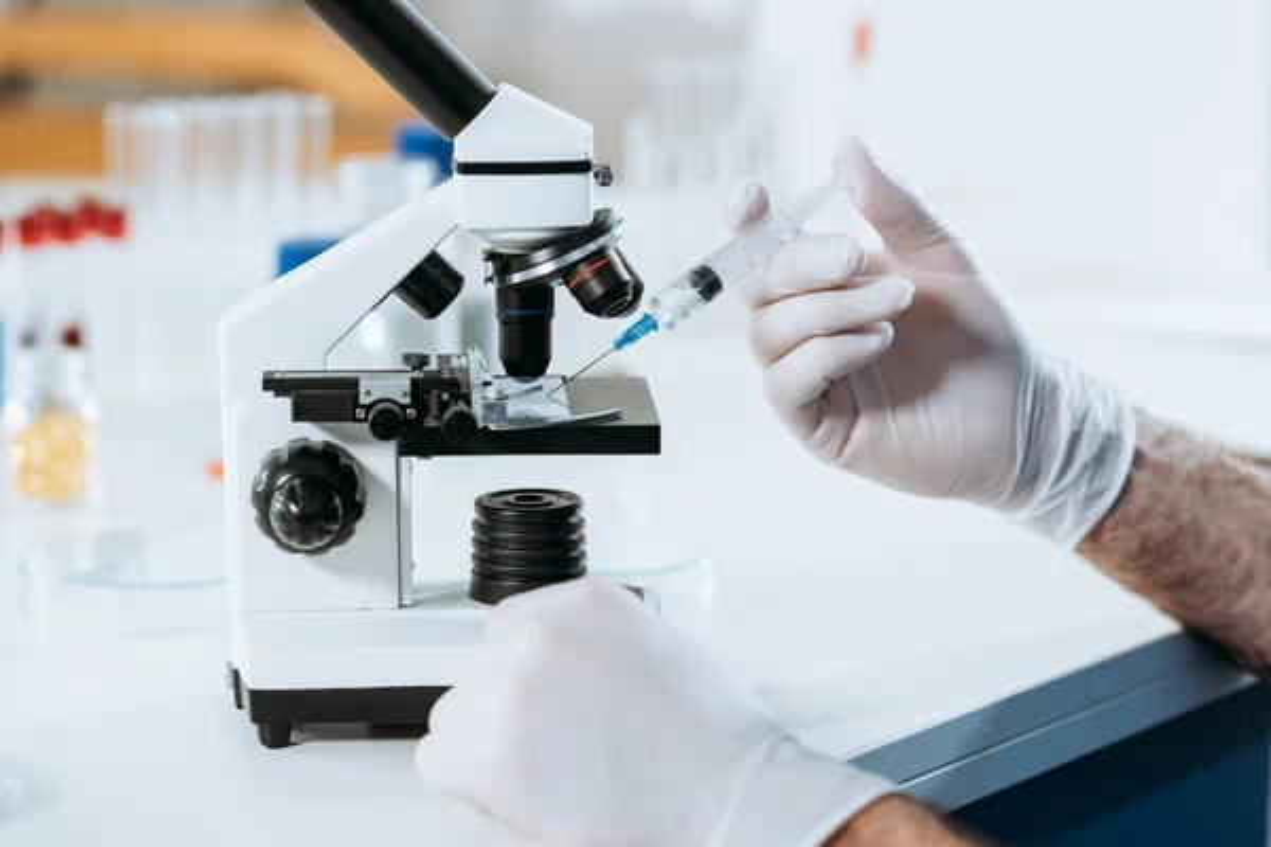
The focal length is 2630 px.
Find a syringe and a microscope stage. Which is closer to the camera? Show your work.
Syringe: pixel (725, 267), depth ~ 97.8 cm
Microscope stage: pixel (564, 437), depth ~ 88.3 cm
Depths: 88.3 < 97.8
Closer to the camera: microscope stage
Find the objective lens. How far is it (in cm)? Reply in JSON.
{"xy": [524, 329], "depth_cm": 89.8}
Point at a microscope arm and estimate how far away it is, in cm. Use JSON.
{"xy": [327, 297], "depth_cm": 90.1}
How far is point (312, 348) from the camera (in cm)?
90.2
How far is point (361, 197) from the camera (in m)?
1.42
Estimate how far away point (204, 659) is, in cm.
98.4
